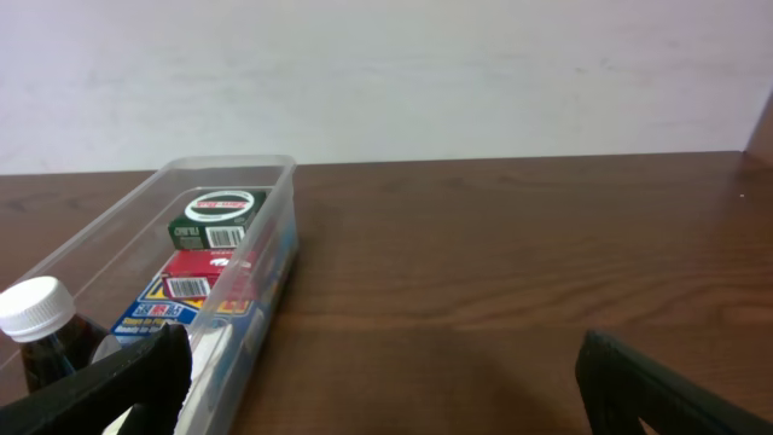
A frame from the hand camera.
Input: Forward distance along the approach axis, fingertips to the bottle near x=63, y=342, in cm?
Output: Roughly 8.5 centimeters.
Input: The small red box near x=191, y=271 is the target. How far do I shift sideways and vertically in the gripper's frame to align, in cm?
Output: The gripper should go 14.9 centimeters left and 9.3 centimeters down.
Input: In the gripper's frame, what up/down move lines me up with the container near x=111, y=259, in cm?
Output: The gripper's vertical error to the container near x=111, y=259, expressed in its own frame, is 8.4 centimeters down.
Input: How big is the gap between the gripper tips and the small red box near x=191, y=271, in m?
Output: I estimate 0.254 meters.
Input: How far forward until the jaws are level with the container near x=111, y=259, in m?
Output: Approx. 0.186 meters.
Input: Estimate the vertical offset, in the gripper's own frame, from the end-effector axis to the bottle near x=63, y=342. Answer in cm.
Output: The up/down move of the end effector in its own frame that lines it up with the bottle near x=63, y=342 is 7.4 centimeters down.
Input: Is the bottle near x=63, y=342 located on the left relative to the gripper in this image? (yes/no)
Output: Yes
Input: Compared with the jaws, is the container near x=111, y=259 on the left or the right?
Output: The answer is left.
